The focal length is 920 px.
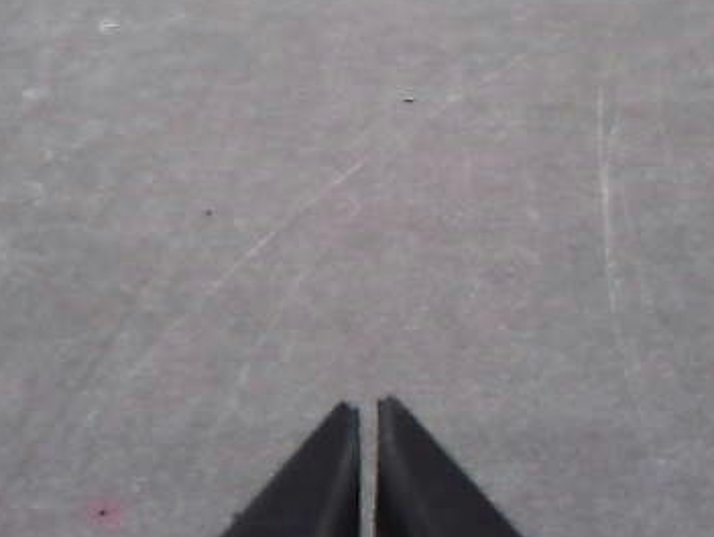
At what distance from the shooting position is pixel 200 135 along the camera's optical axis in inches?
16.49

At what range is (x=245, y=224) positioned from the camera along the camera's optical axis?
0.36 metres

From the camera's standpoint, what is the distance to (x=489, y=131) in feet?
1.38

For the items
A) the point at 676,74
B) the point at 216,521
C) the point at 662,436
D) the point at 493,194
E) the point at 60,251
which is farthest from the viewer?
the point at 676,74

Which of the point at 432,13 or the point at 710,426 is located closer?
the point at 710,426

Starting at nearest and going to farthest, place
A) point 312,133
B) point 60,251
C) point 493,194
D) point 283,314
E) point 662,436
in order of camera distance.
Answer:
1. point 662,436
2. point 283,314
3. point 60,251
4. point 493,194
5. point 312,133

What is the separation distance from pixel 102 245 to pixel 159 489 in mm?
123

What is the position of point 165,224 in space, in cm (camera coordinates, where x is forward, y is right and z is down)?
(36.1, -7.5, -1.7)

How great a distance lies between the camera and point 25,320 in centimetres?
31.6

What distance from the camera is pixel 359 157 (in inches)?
15.84

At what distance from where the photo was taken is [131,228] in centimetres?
36.0

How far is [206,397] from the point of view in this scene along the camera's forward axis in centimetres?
28.7

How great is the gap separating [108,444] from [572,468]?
0.13 metres

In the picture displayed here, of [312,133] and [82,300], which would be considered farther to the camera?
[312,133]

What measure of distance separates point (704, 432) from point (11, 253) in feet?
0.82

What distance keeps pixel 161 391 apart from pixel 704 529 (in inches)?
6.33

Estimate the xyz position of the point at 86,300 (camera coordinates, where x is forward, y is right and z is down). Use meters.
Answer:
(0.325, -0.095, 0.011)

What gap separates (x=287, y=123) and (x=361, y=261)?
113 millimetres

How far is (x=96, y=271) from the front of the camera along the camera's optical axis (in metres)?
0.34

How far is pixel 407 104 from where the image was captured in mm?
442

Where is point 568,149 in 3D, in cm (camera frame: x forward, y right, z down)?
(40.5, 9.4, -5.3)

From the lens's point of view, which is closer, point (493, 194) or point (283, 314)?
point (283, 314)

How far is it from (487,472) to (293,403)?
0.204 feet
